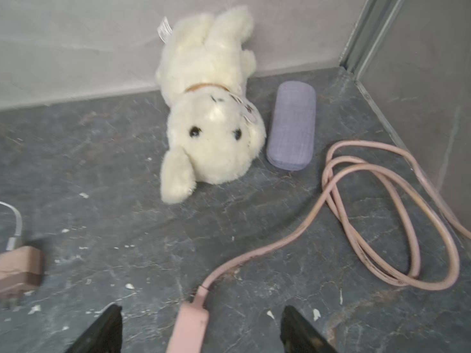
Please check if the fingers are aligned to the pink power strip within 2 inches. Return a boolean. false
What translation of the gripper, in its own frame, lands the fingertips on the lilac case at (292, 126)? Reply in plain English. Roughly 4.9 inches right, 1.1 inches up and 10.0 inches forward.
In this image, is the pink adapter less than 6 inches from the tips of the fingers? Return a boolean. false
Teleop check: in the wrist view, should I jog up or down to line up with the white plush dog, and how far? Reply in plain English. Just 2.0 inches up.
What's the range from the camera to the white plush dog? Reply in plain English. It's 9.9 inches away.
